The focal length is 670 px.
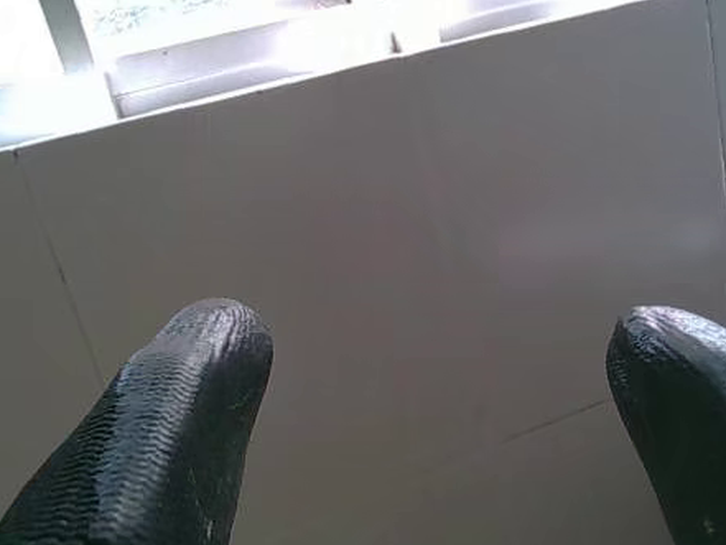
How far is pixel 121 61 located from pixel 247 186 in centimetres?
12.1

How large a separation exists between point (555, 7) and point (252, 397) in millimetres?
409

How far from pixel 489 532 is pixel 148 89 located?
1.087 ft

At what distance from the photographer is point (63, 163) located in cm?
30.8

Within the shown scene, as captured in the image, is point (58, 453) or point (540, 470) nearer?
point (58, 453)

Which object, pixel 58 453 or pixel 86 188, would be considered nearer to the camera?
pixel 58 453

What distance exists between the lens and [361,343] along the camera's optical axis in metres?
0.361

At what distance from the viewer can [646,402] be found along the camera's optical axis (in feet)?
0.291

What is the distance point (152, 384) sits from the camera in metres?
0.074

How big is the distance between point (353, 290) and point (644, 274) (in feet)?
0.590

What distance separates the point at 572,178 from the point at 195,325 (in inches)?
12.51

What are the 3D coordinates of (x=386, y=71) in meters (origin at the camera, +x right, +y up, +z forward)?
(0.012, 0.100, 0.332)

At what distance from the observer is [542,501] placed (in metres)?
0.414

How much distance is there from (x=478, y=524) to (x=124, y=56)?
0.343 meters

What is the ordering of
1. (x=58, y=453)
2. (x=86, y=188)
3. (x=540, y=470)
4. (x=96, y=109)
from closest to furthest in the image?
1. (x=58, y=453)
2. (x=86, y=188)
3. (x=96, y=109)
4. (x=540, y=470)

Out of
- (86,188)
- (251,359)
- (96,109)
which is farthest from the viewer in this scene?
(96,109)

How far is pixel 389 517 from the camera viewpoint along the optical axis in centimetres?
39.1

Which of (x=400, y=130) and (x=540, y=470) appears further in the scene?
(x=540, y=470)

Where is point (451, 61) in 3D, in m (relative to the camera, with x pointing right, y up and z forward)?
(0.046, 0.108, 0.339)

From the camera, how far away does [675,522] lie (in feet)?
0.269

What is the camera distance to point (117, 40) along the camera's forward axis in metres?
0.395

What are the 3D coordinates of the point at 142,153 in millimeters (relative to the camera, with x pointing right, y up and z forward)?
(-102, 55, 314)

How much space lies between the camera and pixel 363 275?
352 mm
